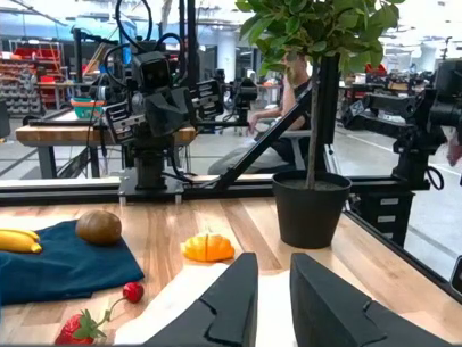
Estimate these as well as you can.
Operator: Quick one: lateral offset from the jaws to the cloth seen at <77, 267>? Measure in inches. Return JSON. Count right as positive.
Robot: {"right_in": -8.7}
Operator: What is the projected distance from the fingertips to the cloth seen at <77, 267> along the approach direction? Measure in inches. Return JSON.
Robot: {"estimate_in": 12.1}
